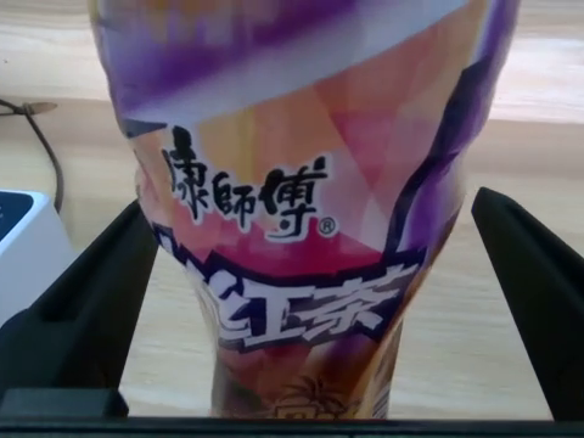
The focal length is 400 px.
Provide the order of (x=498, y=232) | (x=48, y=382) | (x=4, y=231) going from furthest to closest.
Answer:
(x=4, y=231)
(x=498, y=232)
(x=48, y=382)

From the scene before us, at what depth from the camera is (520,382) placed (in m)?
0.190

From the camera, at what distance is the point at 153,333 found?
0.697 ft

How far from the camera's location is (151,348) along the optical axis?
0.205 m

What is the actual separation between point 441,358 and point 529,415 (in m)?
0.043

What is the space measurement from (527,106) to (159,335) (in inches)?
17.09

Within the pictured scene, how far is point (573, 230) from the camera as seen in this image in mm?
282

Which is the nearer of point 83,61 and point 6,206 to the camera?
point 6,206

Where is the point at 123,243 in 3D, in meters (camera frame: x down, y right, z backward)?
(0.006, -0.041, -0.097)

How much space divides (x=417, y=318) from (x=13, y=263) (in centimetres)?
19.8

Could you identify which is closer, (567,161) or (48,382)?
(48,382)

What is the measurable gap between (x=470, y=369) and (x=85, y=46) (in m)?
0.526

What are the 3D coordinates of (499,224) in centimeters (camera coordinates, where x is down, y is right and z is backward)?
(0.2, 5.6, -10.8)

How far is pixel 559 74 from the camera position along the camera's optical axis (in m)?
0.409

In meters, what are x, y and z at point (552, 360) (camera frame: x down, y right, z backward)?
(0.031, 0.057, -0.087)

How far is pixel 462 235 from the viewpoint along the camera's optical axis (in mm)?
278

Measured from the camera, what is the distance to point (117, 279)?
0.088 meters

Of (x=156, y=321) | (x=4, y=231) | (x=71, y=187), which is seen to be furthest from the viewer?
(x=71, y=187)

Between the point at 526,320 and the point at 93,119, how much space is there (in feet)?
1.570

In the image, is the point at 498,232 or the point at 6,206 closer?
the point at 498,232

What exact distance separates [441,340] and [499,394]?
0.035 metres

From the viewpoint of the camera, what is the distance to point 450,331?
0.213 metres

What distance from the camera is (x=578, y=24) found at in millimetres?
380
